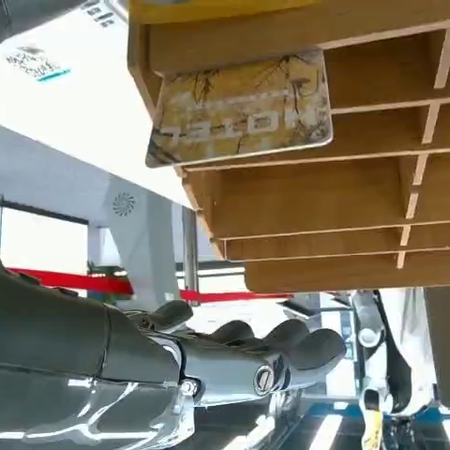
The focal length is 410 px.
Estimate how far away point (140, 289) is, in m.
1.460
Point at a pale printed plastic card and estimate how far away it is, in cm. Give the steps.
Position in the image: (244, 112)
Opposite edges: (154, 121), (328, 96)
Size in the image = sqrt((328 - 154)**2 + (121 - 96)**2) = 176 px
Physical size ~ 5.6 cm
Distance from the camera = focal length * physical size / size in the image = 410 * 5.6 / 176 = 13.0 cm
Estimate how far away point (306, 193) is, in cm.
21.9
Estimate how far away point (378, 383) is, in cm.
176.1
